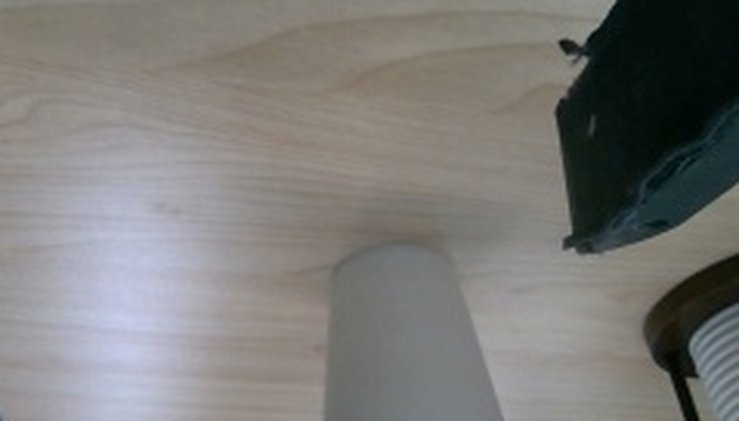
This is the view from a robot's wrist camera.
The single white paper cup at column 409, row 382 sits 224 millimeters from the camera.
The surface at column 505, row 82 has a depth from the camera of 215 millimeters.
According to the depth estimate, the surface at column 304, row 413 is 389 millimeters from the camera.
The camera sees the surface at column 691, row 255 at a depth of 295 millimeters.
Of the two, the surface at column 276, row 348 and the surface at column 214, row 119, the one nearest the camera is the surface at column 214, row 119.
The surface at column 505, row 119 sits 226 millimeters from the camera.
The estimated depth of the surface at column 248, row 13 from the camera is 188 millimeters.
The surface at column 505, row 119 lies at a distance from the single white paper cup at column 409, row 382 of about 91 millimeters.
